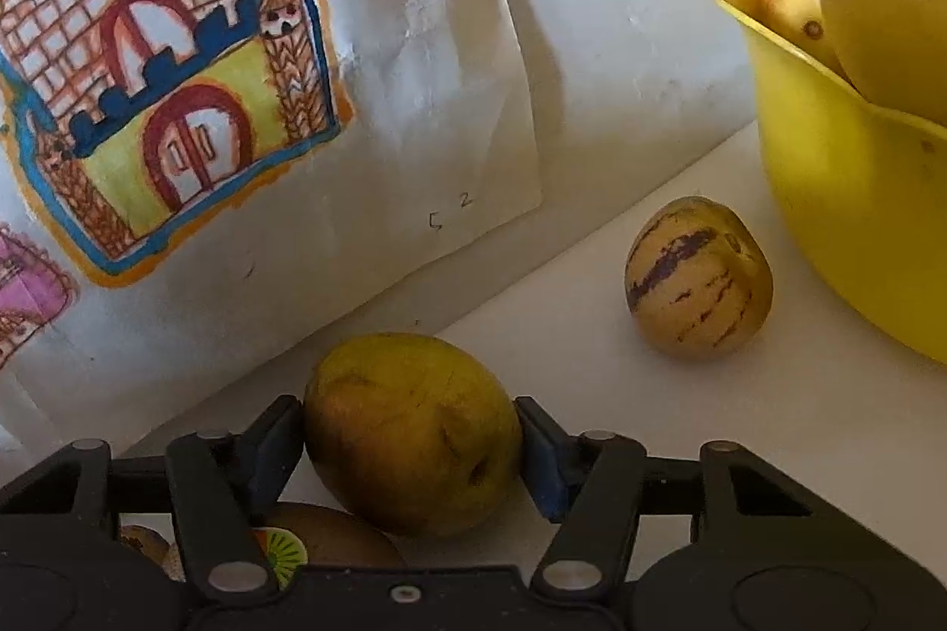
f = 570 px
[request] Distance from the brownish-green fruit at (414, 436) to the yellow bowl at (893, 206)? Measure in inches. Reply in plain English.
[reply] In the real scene, the yellow bowl at (893, 206) and the brownish-green fruit at (414, 436) are separated by 4.9 inches, point to point.
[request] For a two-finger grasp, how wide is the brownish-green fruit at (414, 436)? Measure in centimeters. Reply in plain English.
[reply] Width-wise, the brownish-green fruit at (414, 436) comes in at 4.7 centimeters.
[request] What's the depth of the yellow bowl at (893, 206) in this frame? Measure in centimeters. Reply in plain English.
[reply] In camera coordinates, the yellow bowl at (893, 206) has a depth of 9.7 centimeters.
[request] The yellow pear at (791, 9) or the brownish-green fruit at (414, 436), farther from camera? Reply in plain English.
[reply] In this photo, of the yellow pear at (791, 9) and the brownish-green fruit at (414, 436), the more distant one is the yellow pear.
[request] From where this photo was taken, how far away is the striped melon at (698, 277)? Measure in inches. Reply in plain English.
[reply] Seen from the camera, the striped melon at (698, 277) lies at a depth of 5.6 inches.
